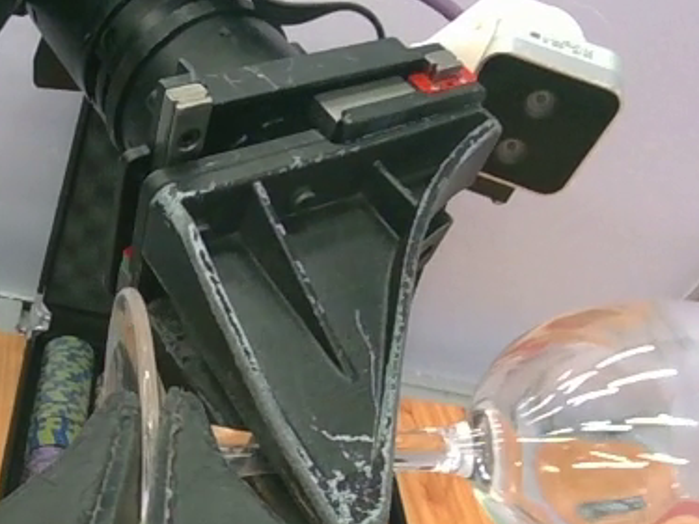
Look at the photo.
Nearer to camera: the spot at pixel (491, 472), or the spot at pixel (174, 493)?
the spot at pixel (174, 493)
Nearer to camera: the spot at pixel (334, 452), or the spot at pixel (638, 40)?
the spot at pixel (334, 452)
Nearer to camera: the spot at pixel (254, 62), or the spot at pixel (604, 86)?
the spot at pixel (254, 62)
